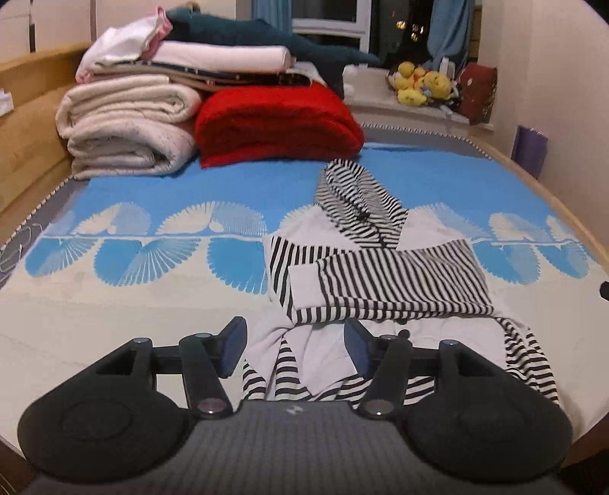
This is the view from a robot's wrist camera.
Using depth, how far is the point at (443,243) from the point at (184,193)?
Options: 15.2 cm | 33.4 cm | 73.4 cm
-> 73.4 cm
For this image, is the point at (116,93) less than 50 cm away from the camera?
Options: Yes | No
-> No
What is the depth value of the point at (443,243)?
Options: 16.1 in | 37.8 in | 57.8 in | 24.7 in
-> 24.7 in
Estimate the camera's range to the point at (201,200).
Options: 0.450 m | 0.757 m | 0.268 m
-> 0.757 m
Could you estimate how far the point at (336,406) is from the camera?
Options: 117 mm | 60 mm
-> 60 mm
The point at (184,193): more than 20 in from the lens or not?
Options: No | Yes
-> Yes
